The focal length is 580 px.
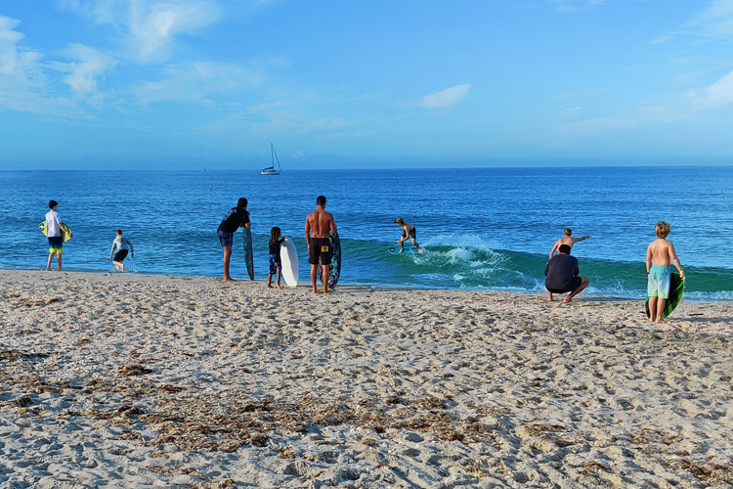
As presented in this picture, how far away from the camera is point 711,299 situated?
12.8 meters

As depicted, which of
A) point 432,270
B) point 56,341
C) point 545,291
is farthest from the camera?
point 432,270

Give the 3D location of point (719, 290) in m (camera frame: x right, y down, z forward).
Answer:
(8.64, 1.14, 14.15)

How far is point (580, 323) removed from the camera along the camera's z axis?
8406mm

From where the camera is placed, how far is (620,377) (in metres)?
5.82

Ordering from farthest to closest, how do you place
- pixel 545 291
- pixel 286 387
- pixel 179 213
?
pixel 179 213 → pixel 545 291 → pixel 286 387

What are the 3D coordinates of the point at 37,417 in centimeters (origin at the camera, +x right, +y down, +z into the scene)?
(-250, 131, 440)

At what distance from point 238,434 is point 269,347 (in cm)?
252

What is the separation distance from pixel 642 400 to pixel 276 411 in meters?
3.27

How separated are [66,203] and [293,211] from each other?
2140 centimetres

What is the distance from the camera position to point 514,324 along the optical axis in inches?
314

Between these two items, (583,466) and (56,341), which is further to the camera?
(56,341)

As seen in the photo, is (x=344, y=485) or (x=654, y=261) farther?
(x=654, y=261)

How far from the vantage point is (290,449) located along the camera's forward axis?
3992 millimetres

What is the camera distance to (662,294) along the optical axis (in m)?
8.54

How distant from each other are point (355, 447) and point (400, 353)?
257 cm

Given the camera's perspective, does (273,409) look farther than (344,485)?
Yes

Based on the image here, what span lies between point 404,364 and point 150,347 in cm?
290

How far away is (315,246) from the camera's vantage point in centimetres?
1048

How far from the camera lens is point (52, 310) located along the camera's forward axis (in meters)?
8.16

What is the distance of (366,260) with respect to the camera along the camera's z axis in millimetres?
18953

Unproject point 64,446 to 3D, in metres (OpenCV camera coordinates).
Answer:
(-2.03, 1.35, 3.87)

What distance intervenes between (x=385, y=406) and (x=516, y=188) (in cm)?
7500
